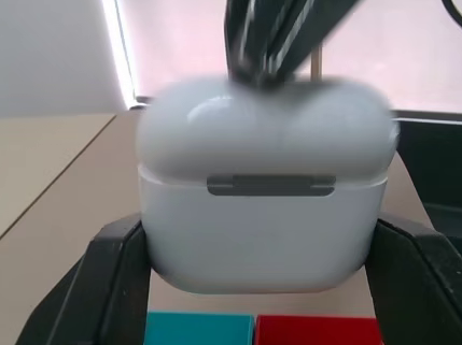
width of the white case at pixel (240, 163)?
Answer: Around 4.7 cm
